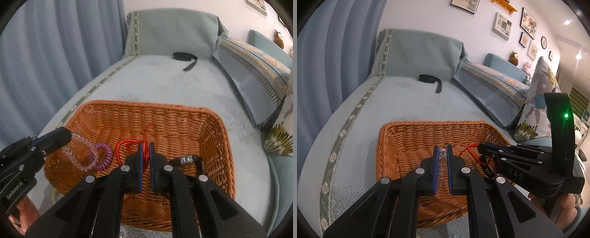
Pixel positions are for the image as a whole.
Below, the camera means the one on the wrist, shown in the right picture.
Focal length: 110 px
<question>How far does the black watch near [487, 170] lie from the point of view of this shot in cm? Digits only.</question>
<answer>20.3</answer>
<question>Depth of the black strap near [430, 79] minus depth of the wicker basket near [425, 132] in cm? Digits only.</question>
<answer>58.3</answer>
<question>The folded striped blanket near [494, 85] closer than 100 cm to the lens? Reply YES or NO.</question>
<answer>YES.</answer>
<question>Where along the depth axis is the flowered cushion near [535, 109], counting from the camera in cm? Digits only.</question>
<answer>33.4</answer>
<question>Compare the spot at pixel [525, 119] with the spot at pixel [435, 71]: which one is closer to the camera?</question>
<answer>spot at pixel [525, 119]</answer>
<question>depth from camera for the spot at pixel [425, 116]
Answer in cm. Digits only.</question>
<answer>38.9</answer>
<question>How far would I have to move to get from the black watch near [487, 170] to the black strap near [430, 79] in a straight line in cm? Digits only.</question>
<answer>77.4</answer>
